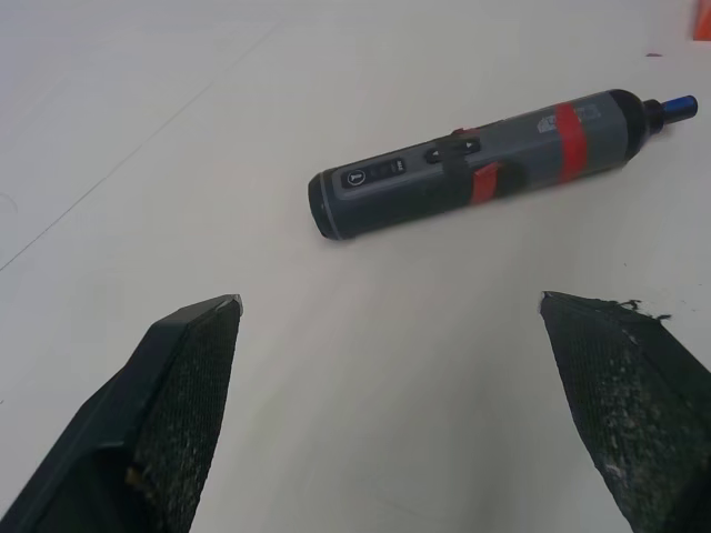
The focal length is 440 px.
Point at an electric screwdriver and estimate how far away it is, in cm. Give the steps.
Pixel: (561, 143)
Edges: (495, 122), (513, 193)
Span in pixels = sqrt((513 - 495)**2 + (193 - 122)**2) = 73 px
Actual span ~ 3.3 cm
Distance from the camera = focal length * actual span / span in pixels = 440 * 3.3 / 73 = 19.9 cm
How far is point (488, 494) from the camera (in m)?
0.125
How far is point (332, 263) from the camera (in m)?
0.212
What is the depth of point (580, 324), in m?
0.085
